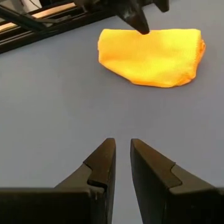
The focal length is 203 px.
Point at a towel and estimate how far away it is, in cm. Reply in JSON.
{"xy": [152, 56], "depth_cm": 31.5}
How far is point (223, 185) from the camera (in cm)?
20.6
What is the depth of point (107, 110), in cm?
30.6
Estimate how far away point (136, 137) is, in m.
0.265
